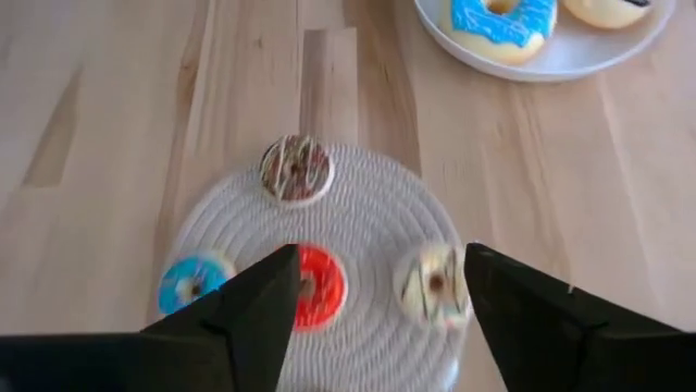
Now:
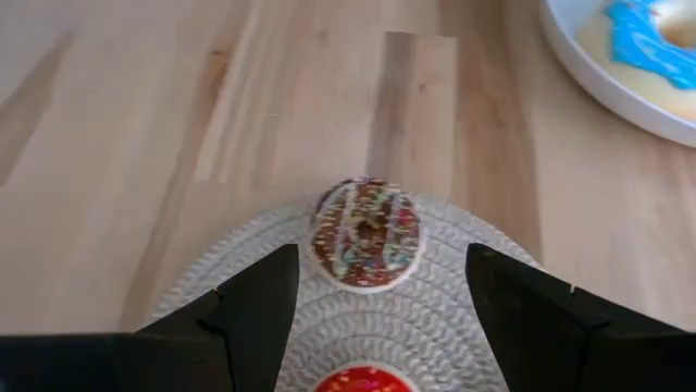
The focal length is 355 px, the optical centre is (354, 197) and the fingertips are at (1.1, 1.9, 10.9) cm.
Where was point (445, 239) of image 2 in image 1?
[352, 168]
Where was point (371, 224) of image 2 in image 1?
[298, 165]
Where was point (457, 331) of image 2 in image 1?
[362, 224]
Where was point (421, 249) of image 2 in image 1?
[331, 174]
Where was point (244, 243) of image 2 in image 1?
[221, 193]
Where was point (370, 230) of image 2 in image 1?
[298, 168]
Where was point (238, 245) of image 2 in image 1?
[218, 195]
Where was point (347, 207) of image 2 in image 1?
[281, 155]
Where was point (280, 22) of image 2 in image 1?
[227, 36]
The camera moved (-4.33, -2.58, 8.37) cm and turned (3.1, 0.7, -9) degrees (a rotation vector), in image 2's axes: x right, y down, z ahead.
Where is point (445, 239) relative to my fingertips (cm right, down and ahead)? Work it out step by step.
Match in image 1: (352, 168)
Lens distortion: small
Without the rotation = (352, 168) rotated by (-3.1, -0.7, 9) degrees = (351, 187)
Parallax in x = 351 − 445 = -94 px
Pixels from centre = 351 − 354 = -3 px
Depth = (focal length × move right − pixels from centre × move ahead) / parallax = (355 × (-4.33) − (-3) × 8.37) / (-94) = (-1537.15 − (-25.11)) / (-94) = -1512.04 / (-94) = 16.1 cm
Right of the camera = (x − centre x) × depth / focal length = (445 − 354) × 16.1 / 355 = 4.1 cm
Down from the camera = (y − centre y) × depth / focal length = (239 − 197) × 16.1 / 355 = 1.9 cm
Offset = (right, down, depth) − fingertips = (4.1, 1.9, 16.1) − (1.1, 1.9, 10.9) = (3.0, 0.0, 5.2) cm
If I closed now, would that point be between the fingertips? no
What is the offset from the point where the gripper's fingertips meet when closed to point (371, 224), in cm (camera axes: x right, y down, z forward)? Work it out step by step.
Match in image 1: (298, 165)
Lens distortion: small
Without the rotation = (298, 165) rotated by (-3.1, -0.7, 9) degrees = (298, 175)
Parallax in x = 298 − 371 = -73 px
Pixels from centre = 298 − 354 = -56 px
Depth = (focal length × move right − pixels from centre × move ahead) / parallax = (355 × (-4.33) − (-56) × 8.37) / (-73) = (-1537.15 − (-468.72)) / (-73) = -1068.43 / (-73) = 14.6 cm
Right of the camera = (x − centre x) × depth / focal length = (371 − 354) × 14.6 / 355 = 0.7 cm
Down from the camera = (y − centre y) × depth / focal length = (224 − 197) × 14.6 / 355 = 1.1 cm
Offset = (right, down, depth) − fingertips = (0.7, 1.1, 14.6) − (1.1, 1.9, 10.9) = (-0.4, -0.8, 3.7) cm
If I closed now, would that point be between the fingertips? no
